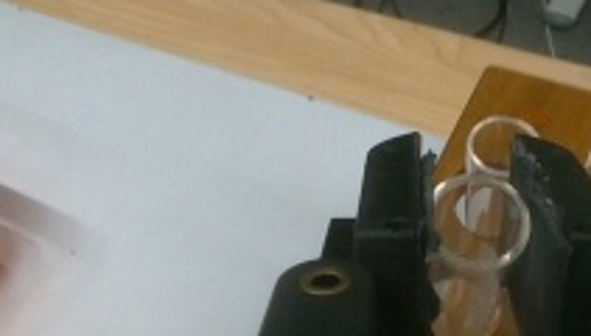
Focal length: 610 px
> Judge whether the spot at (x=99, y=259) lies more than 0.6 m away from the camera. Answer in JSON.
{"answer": false}
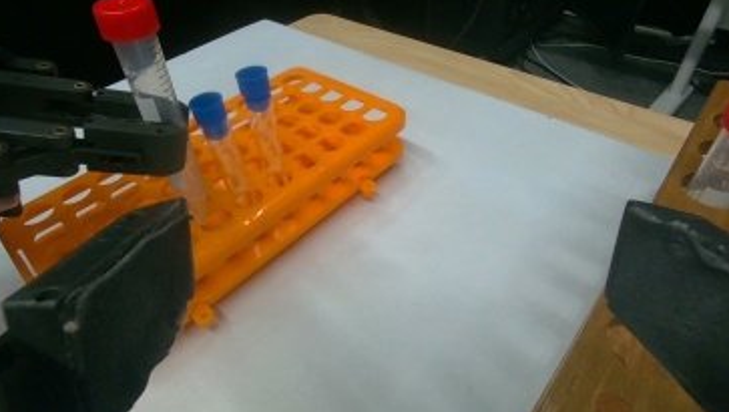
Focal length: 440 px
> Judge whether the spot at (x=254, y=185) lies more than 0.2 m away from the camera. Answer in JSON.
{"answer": true}
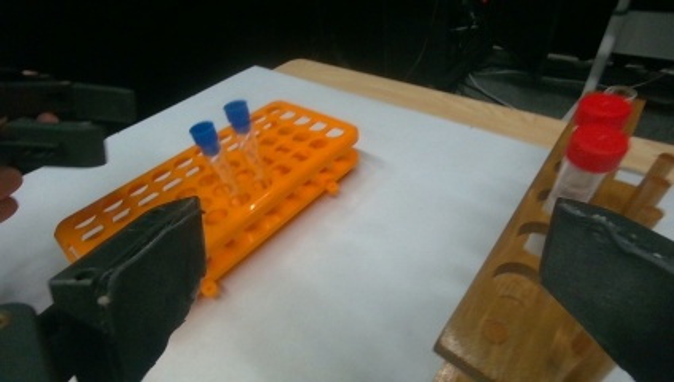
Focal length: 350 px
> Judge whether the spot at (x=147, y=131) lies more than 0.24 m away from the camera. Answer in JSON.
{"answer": true}
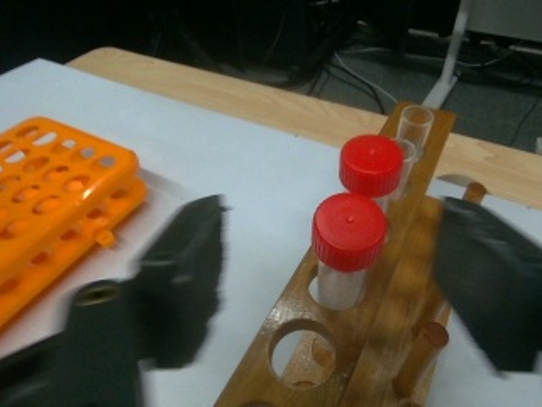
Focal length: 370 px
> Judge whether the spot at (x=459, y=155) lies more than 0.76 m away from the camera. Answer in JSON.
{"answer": false}
